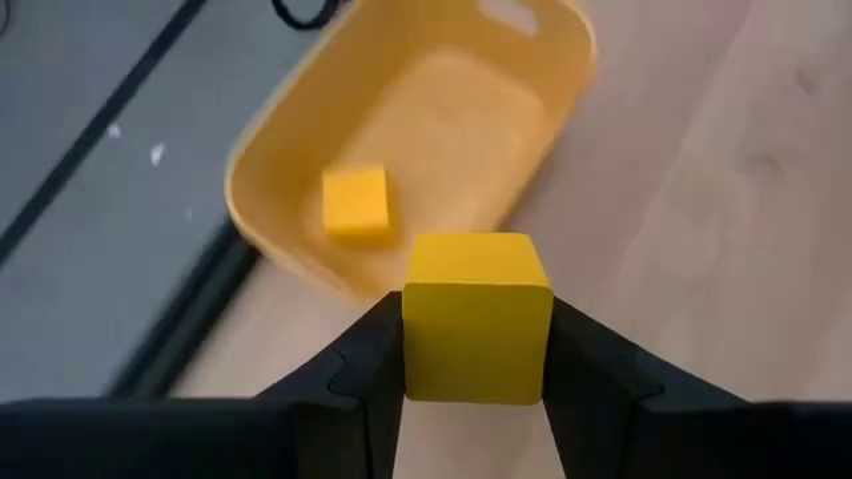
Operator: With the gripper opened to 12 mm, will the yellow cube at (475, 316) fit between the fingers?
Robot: no
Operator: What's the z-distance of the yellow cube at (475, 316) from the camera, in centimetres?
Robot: 8.5 cm
